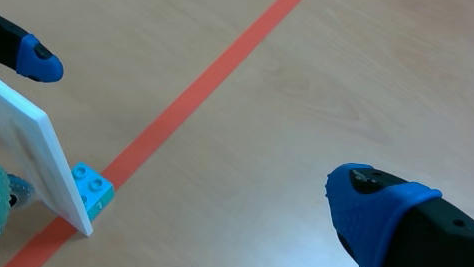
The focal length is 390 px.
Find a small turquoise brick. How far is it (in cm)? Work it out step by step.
Position in the image: (95, 189)
Edge pixels: (85, 164), (103, 207)
Span in the image = sqrt((103 - 85)**2 + (207 - 164)**2) = 47 px
True span ~ 3.4 cm
Depth = focal length * true span / span in the image = 390 * 3.4 / 47 = 28.2 cm
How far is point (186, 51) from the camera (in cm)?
37.7
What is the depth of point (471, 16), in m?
0.439
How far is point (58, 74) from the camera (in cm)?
25.3
